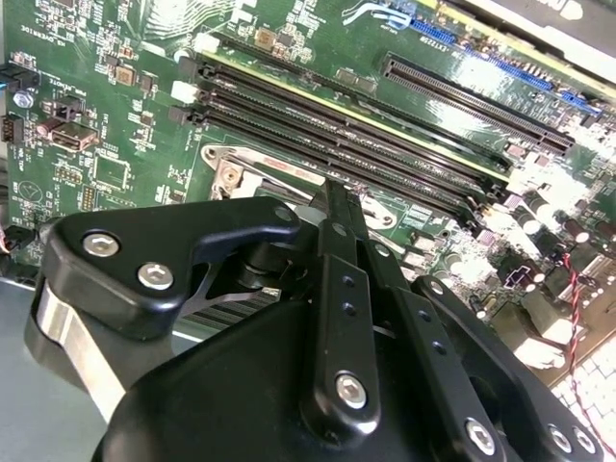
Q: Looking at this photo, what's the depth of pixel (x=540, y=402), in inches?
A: 3 inches
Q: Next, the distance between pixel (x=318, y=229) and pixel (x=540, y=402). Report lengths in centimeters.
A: 7 centimeters
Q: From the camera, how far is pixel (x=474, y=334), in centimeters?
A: 10 centimeters
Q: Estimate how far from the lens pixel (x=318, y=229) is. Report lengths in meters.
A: 0.12 meters
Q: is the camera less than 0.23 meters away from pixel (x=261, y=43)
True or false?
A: True
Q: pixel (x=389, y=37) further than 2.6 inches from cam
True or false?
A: True
